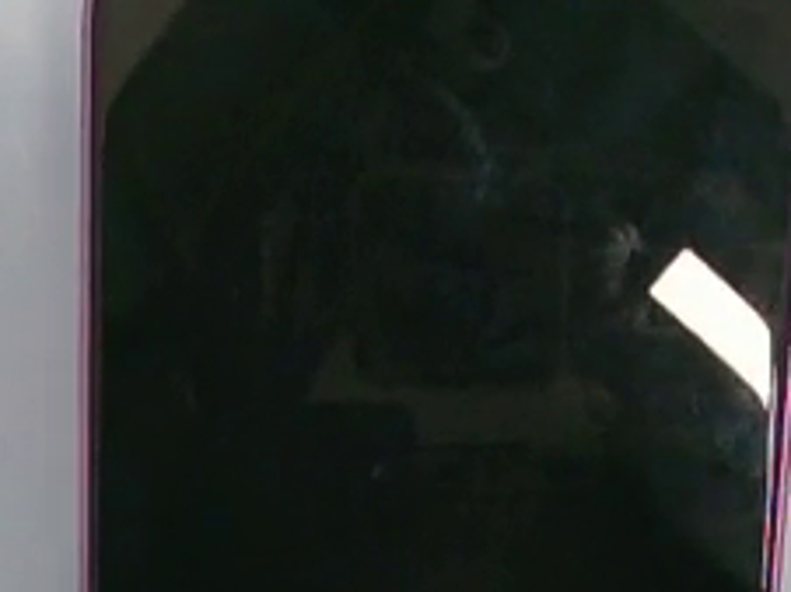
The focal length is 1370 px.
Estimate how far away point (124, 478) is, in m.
0.138
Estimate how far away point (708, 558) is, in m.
0.140
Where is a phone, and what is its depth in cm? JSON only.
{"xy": [446, 162], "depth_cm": 13.3}
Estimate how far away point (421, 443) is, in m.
0.137
